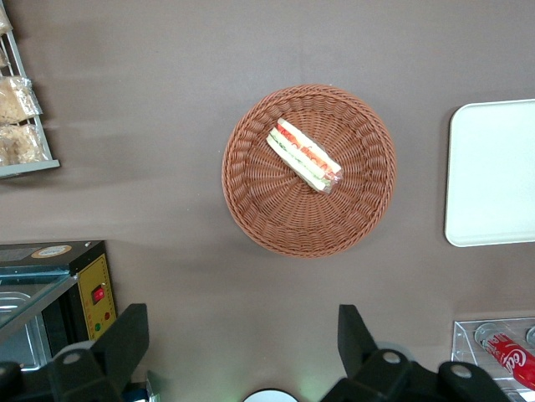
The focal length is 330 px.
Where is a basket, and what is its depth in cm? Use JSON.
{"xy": [276, 209], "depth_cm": 60.4}
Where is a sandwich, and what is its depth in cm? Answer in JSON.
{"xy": [304, 155], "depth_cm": 49.6}
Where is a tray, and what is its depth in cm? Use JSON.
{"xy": [493, 176], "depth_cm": 59.9}
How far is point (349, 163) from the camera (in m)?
0.58
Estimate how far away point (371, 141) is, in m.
0.55
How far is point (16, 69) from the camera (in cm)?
54.5
